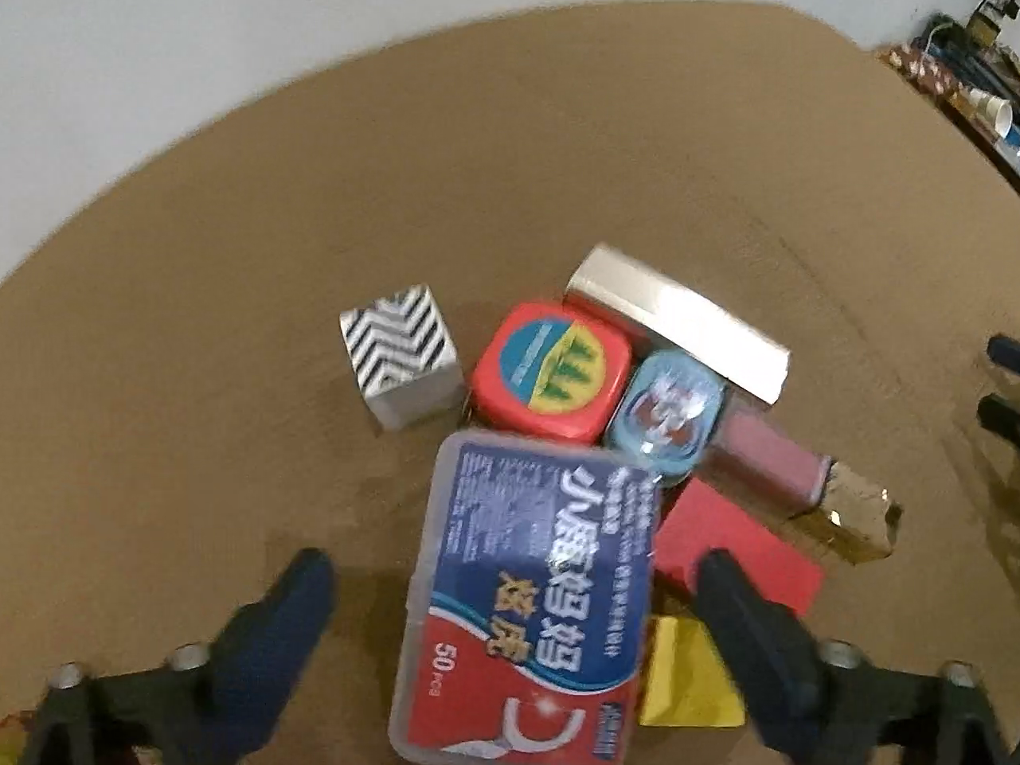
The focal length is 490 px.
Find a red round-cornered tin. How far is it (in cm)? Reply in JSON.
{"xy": [552, 376], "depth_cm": 15.2}
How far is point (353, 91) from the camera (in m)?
0.24
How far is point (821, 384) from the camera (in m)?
0.17
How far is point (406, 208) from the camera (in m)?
0.20
